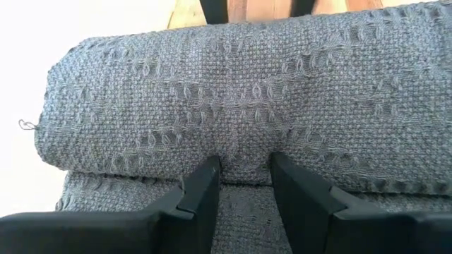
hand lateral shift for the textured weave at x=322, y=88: Right 32 mm.
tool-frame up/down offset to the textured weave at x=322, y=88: Up 38 mm.
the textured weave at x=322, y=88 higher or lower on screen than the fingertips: Higher.
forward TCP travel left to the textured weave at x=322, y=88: 6 mm.
